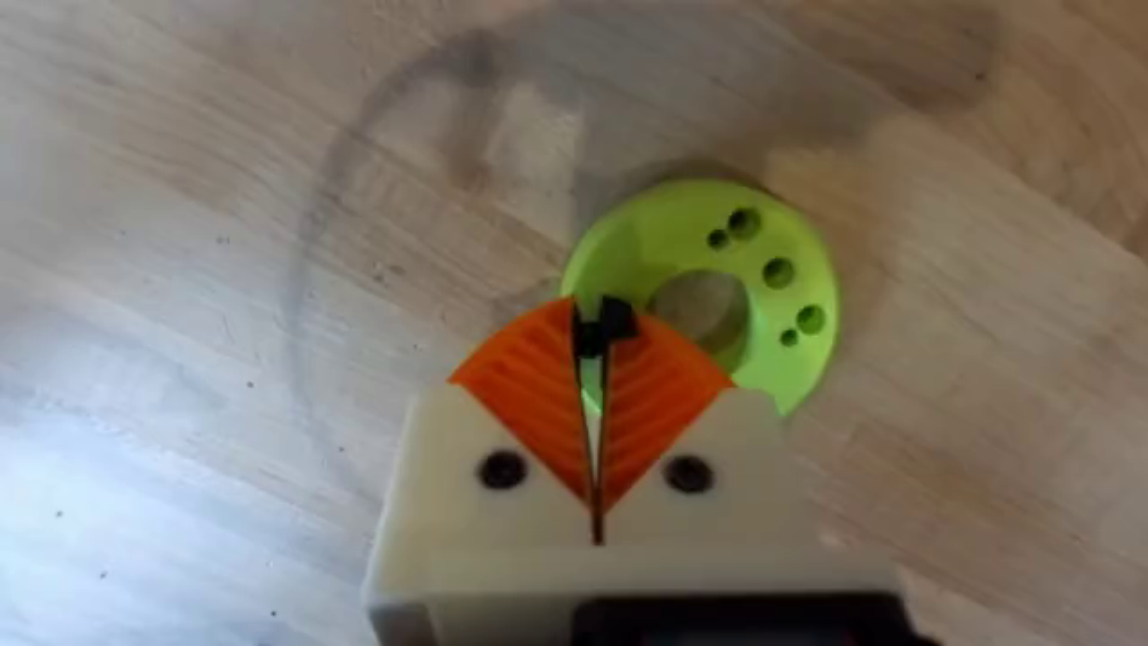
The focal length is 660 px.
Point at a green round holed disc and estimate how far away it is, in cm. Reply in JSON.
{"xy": [695, 225], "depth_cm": 19.5}
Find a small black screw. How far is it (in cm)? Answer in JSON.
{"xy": [504, 465], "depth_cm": 14.7}
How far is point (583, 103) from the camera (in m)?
0.20
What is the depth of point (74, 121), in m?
0.20
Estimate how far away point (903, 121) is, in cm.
20.6
